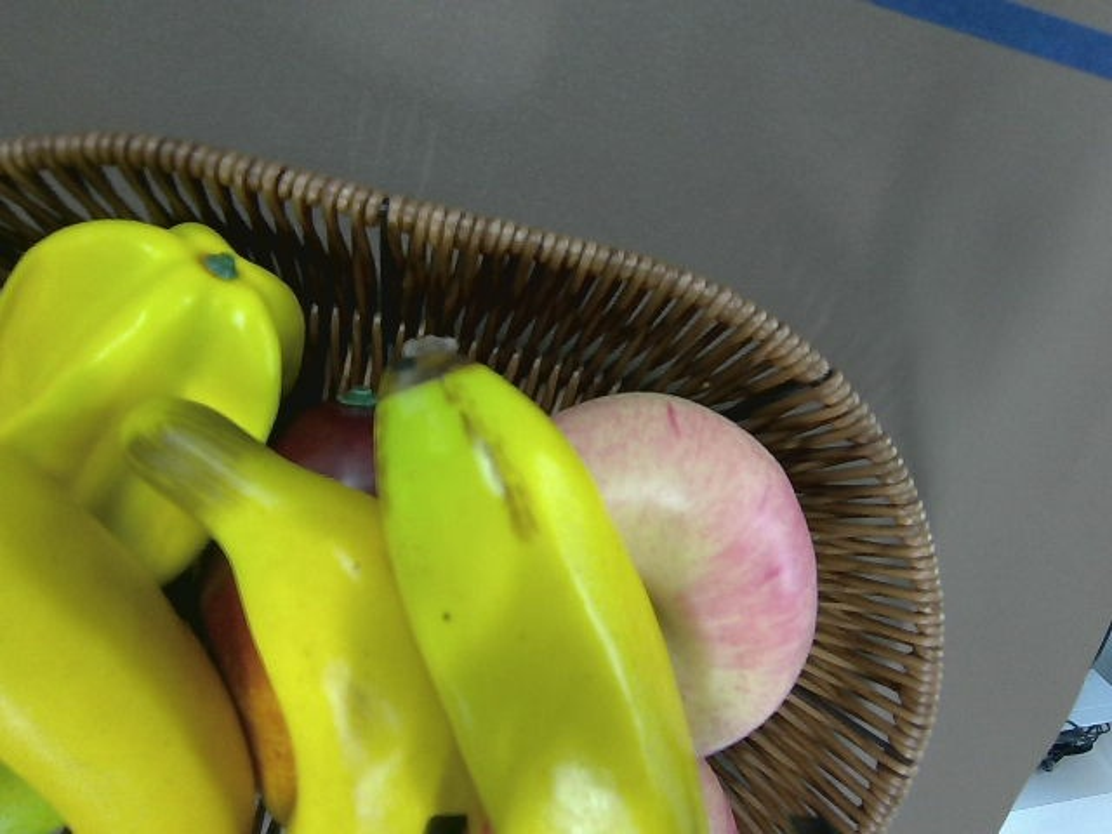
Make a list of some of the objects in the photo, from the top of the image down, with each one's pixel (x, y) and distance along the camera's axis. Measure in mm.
brown wicker basket: [567, 320], 201 mm
dark red fruit: [334, 438], 181 mm
pink apple: [716, 532], 157 mm
yellow banana: [541, 642], 119 mm
yellow banana: [113, 713], 152 mm
yellow banana: [376, 751], 134 mm

